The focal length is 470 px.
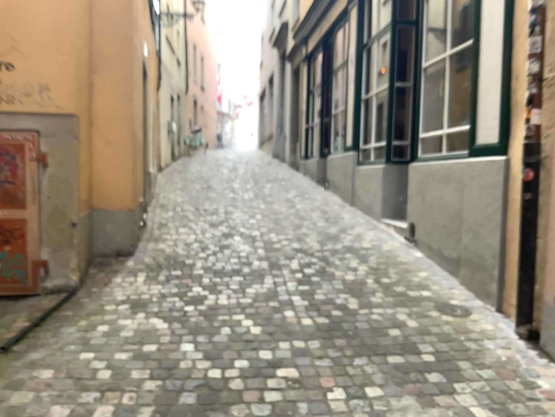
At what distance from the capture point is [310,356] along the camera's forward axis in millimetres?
2811

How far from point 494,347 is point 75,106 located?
11.5 ft

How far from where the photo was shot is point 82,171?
4020 millimetres

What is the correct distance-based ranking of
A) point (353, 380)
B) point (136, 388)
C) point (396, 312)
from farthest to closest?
point (396, 312)
point (353, 380)
point (136, 388)

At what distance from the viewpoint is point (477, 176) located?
148 inches

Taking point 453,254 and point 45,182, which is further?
point 453,254

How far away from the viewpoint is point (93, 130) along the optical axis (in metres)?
4.48

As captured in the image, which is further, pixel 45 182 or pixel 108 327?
pixel 45 182

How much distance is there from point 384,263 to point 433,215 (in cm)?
69

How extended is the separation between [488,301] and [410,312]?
0.67 m

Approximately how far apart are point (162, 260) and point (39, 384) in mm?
2231

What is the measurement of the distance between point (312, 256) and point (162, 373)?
2.41m

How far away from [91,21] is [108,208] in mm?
1762

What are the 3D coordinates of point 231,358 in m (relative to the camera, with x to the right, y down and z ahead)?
(-0.24, 0.87, 2.75)

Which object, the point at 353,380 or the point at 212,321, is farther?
the point at 212,321

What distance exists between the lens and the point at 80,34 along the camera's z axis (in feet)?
12.2

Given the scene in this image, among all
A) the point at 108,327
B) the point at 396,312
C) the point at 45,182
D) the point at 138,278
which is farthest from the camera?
the point at 138,278

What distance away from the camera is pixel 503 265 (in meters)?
3.46

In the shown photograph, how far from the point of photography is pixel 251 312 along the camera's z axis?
133 inches

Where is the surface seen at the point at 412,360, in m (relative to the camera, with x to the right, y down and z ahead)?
(0.82, 0.90, 2.78)

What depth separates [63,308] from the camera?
3348 millimetres

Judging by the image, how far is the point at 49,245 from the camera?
374 centimetres

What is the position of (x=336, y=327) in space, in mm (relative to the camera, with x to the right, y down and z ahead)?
(427, 807, 3186)
